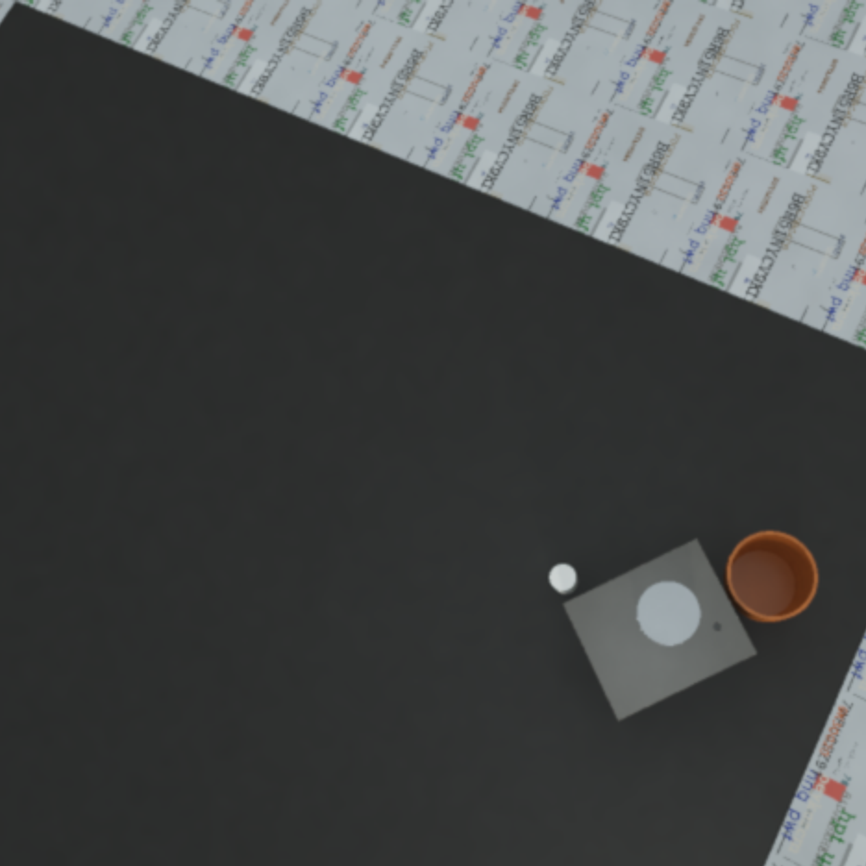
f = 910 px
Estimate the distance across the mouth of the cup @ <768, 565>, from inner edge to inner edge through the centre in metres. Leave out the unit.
0.062
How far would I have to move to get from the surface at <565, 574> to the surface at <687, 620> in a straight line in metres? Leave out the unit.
0.126
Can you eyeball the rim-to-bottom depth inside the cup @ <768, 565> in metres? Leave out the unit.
0.065
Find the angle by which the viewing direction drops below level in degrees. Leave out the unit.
70
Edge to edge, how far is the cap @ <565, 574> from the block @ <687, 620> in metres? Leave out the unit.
0.014
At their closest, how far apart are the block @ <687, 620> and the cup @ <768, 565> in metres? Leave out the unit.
0.005
